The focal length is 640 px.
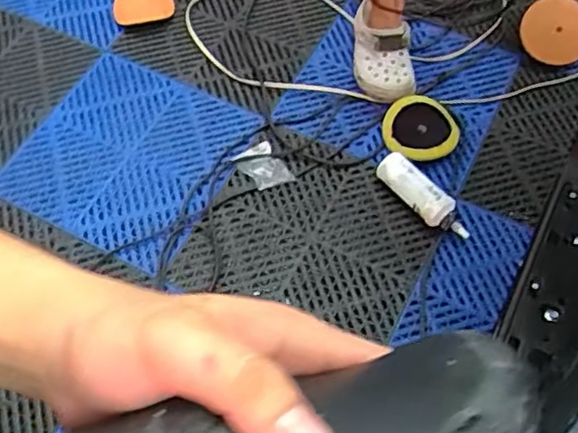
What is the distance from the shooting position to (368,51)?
4.390ft

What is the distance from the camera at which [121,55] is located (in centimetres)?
139.9

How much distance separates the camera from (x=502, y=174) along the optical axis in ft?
4.091

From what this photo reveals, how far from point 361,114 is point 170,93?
0.400 metres

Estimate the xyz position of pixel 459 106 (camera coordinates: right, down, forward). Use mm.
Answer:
(348, -225, 1328)

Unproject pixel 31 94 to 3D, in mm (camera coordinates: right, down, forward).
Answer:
(-556, -264, 1372)

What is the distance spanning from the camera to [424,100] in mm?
1299

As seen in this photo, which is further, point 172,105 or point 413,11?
point 413,11

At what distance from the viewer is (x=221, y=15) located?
145.7 centimetres

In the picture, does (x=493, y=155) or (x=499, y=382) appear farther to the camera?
(x=493, y=155)

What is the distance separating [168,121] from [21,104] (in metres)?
0.340

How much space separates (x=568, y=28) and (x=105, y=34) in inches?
39.31

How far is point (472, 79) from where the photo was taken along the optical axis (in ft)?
4.469

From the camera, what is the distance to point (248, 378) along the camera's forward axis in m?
0.186

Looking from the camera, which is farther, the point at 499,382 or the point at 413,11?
the point at 413,11

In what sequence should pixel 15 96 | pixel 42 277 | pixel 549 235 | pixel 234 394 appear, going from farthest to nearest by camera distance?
pixel 15 96, pixel 549 235, pixel 42 277, pixel 234 394

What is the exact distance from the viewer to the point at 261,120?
1.298m

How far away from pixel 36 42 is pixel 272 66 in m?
0.550

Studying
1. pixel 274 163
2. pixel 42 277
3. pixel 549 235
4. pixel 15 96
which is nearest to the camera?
pixel 42 277

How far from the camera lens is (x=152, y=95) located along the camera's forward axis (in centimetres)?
134.7

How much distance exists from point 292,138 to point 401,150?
0.701 ft

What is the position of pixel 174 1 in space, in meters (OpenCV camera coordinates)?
(-0.265, -0.498, 1.481)

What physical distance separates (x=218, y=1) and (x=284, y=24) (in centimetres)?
17.1
